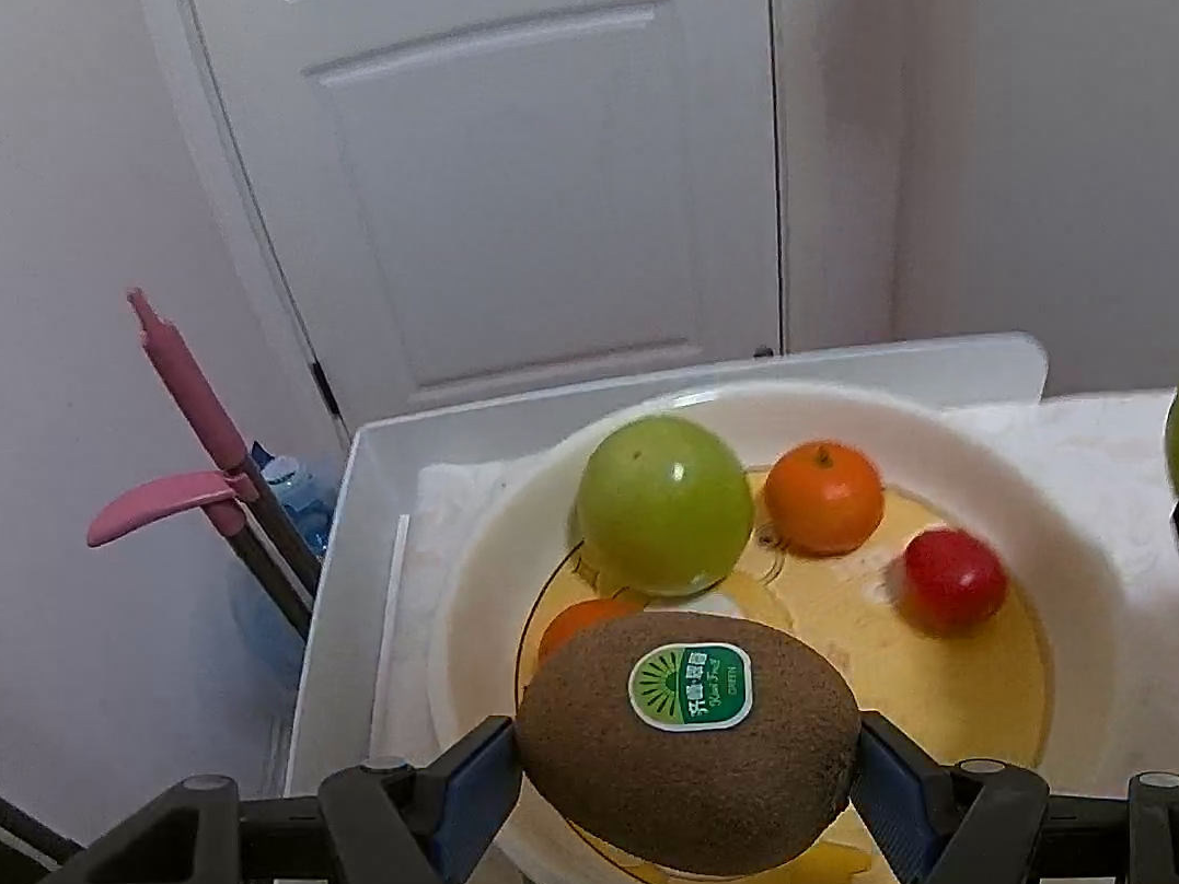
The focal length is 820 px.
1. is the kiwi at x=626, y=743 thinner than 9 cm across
yep
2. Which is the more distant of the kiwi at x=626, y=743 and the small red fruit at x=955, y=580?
small red fruit
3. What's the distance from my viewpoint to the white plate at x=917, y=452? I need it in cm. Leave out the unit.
28.0
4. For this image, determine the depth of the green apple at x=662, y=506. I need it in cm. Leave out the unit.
23.5
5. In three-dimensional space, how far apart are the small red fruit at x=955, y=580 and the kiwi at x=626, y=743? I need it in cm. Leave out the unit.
13.9
